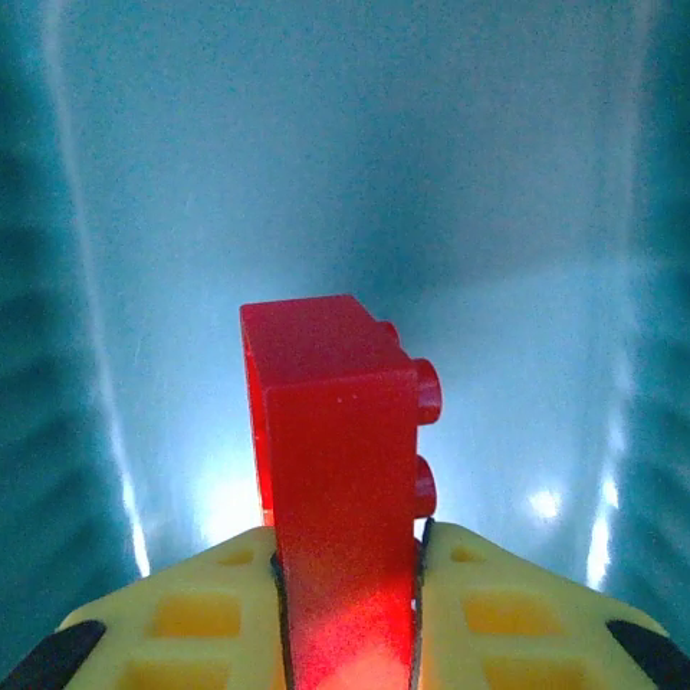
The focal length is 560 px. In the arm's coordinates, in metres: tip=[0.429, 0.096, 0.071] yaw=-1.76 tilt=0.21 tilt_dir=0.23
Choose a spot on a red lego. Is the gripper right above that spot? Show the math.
Red lego: at (339, 401)
Going straight down, the gripper lands at: (352, 559)
Gap right in the picture ≈ -0.001 m
Gap up in the picture ≈ 0.035 m
Picture right, in the arm's axes = (cos(yaw), sin(yaw)) = (cos(-1.76), sin(-1.76)) = (-0.188, -0.982)
Picture up, in the arm's axes = (-sin(yaw), cos(yaw)) = (0.982, -0.188)
Move = gap right * picture right + gap up * picture up = -0.001 * (-0.188, -0.982) + 0.035 * (0.982, -0.188) = (0.035, -0.006) m
New position = tip + move = (0.429, 0.096) + (0.035, -0.006) = (0.464, 0.090) m
Distance to move = sqrt(0.035^2 + (-0.006)^2) = 0.036 m
Lined up (within 0.02 m)? 0.036 >= 0.02, so no
